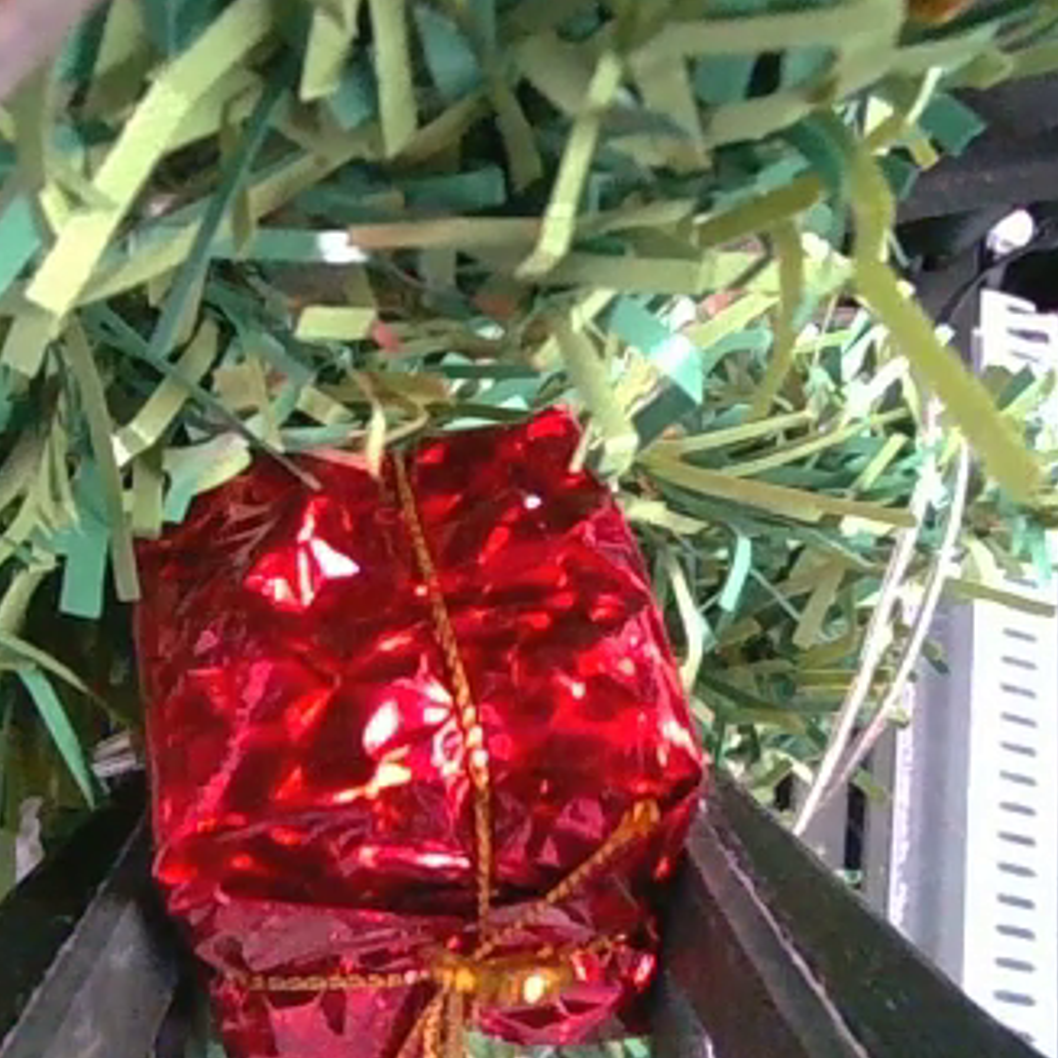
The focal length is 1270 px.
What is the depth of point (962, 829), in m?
0.464
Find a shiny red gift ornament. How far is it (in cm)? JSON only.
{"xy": [422, 745], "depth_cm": 8.1}
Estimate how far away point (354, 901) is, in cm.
7.8
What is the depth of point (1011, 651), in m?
0.493
